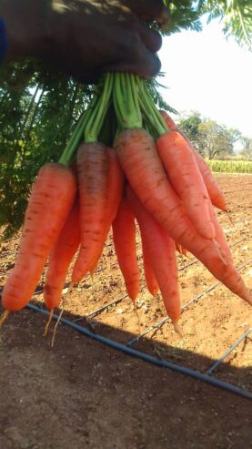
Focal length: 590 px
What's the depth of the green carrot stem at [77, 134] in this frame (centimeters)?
55.8 cm.
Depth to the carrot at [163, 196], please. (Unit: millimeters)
574 mm.
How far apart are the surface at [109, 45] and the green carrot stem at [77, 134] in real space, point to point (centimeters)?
8.6 cm.
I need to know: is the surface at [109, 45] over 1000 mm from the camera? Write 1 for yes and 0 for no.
0
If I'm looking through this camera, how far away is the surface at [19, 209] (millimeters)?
625 mm.
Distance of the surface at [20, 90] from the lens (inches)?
23.3 in.
